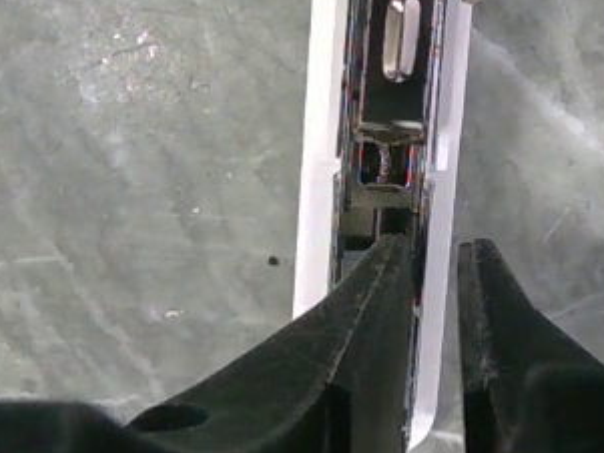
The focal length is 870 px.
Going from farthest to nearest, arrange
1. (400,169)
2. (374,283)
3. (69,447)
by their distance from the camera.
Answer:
(400,169)
(374,283)
(69,447)

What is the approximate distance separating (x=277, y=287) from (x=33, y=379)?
57 millimetres

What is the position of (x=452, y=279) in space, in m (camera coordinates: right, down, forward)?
(0.031, 0.011, 0.178)

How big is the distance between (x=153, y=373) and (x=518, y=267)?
81mm

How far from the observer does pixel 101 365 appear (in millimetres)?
200

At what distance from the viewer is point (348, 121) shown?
14.5cm

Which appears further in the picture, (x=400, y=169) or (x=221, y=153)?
(x=221, y=153)

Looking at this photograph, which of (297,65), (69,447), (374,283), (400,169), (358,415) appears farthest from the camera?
(297,65)

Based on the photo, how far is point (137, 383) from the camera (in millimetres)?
199

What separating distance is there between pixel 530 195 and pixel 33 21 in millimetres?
107

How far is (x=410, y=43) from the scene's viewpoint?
0.13 metres

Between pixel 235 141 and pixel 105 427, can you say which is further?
pixel 235 141

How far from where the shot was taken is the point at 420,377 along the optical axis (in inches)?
6.97

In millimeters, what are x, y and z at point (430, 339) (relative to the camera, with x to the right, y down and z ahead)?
(26, 23, 175)

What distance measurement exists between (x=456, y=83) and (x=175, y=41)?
2.42 inches

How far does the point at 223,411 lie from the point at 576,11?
119 mm

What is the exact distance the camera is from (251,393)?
0.08 m

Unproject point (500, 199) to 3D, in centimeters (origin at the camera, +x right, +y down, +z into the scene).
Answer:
(4.0, -0.5, 17.4)

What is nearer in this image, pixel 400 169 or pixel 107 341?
pixel 400 169

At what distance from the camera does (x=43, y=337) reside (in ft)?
0.66

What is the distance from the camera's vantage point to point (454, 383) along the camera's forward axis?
0.18m

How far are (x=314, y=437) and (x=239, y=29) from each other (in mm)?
124

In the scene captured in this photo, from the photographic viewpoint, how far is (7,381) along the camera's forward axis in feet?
0.67
